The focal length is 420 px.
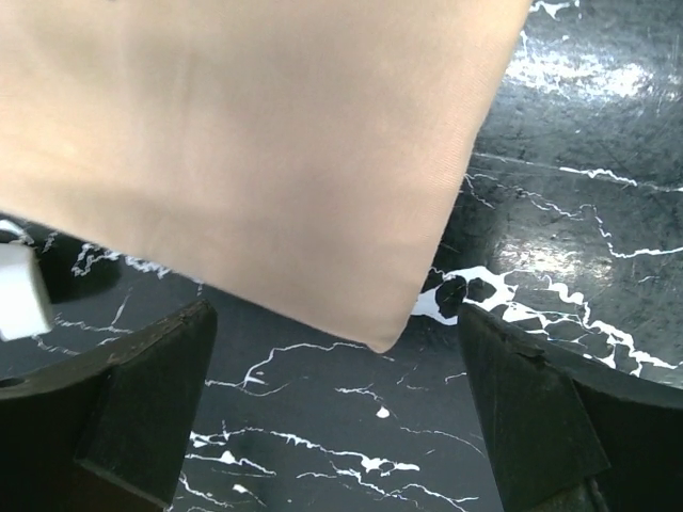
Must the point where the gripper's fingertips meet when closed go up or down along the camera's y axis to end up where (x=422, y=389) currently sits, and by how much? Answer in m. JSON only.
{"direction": "down", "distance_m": 0.035}

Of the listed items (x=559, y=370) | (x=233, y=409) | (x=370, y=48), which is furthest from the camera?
(x=233, y=409)

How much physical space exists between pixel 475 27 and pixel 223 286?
122 millimetres

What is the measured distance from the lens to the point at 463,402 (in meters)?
0.173

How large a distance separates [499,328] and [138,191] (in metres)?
0.130

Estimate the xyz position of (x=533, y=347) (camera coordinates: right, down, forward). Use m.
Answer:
(0.047, 0.022, 0.102)

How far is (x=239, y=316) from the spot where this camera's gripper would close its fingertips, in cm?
4.5

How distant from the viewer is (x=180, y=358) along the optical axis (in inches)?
4.60

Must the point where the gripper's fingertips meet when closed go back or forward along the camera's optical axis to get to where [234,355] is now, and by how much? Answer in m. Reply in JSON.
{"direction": "forward", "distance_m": 0.028}

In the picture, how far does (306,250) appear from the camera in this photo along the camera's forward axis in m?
0.149

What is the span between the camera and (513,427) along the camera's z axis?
0.336 feet

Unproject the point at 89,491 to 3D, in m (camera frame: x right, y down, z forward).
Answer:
(-0.047, 0.043, 0.077)

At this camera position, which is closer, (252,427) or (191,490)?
(252,427)

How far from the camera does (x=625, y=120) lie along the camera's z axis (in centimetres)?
12.6

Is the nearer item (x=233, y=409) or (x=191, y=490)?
(x=233, y=409)

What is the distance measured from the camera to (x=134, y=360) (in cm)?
9.2

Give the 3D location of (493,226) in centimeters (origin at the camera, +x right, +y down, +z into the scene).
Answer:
(5.2, -1.1, 14.3)

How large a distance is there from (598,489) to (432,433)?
0.387 ft

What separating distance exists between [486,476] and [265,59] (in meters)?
0.192

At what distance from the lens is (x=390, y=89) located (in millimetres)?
126

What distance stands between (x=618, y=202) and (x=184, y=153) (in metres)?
0.146

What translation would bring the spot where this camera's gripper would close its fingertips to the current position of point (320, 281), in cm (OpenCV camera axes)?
(-0.6, -1.2, 0.4)

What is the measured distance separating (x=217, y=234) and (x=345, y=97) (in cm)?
6.6

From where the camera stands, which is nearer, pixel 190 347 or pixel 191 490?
pixel 190 347

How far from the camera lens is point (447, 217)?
0.139 metres

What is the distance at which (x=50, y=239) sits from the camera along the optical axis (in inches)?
6.56

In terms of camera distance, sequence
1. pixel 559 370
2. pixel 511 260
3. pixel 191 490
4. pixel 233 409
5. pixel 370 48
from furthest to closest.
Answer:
pixel 191 490
pixel 233 409
pixel 511 260
pixel 370 48
pixel 559 370
